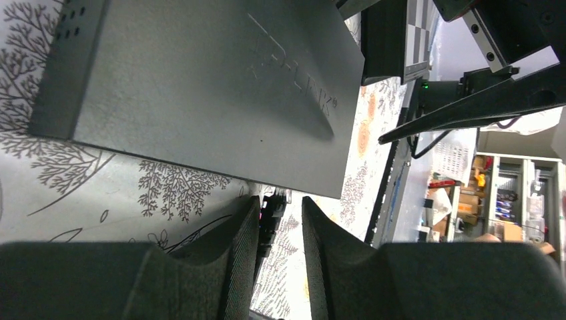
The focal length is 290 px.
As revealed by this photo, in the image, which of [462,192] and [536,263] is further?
[462,192]

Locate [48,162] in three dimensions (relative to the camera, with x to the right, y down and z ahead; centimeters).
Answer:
(-6.2, 0.0, 7.5)

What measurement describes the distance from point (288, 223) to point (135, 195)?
108 mm

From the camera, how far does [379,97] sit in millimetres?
332

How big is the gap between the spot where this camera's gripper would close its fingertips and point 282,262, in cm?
5.9

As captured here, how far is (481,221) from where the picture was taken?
3556 mm

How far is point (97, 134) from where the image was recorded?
0.061m

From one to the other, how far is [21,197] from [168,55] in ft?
0.167

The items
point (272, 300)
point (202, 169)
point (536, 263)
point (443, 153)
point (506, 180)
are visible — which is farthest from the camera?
point (506, 180)

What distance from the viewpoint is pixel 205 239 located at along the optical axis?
3.50 inches

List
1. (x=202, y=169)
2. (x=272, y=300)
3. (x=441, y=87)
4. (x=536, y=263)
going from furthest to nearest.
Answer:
(x=441, y=87)
(x=272, y=300)
(x=202, y=169)
(x=536, y=263)

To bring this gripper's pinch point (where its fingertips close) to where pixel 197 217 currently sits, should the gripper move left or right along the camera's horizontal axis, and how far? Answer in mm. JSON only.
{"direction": "left", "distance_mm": 34}

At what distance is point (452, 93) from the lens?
49.5 centimetres

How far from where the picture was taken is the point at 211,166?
90 mm

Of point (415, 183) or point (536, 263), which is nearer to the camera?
point (536, 263)

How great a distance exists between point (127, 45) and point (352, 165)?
238mm

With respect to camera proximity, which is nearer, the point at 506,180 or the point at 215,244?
the point at 215,244

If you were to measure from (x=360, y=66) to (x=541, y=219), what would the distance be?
14.010 feet

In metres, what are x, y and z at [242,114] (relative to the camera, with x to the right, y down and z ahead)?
(-0.014, -0.017, 0.099)

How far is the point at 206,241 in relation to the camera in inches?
3.41

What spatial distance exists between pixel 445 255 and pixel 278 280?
6.53 inches

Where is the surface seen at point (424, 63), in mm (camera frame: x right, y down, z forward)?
(174, -125, 354)

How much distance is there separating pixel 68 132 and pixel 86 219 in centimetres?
3.8

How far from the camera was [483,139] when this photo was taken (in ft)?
12.533

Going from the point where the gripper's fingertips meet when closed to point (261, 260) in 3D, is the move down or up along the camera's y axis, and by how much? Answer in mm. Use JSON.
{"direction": "down", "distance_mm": 34}

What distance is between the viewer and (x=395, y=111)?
0.413 metres

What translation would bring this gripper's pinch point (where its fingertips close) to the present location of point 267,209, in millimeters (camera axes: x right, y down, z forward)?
(-6, 5, -2)
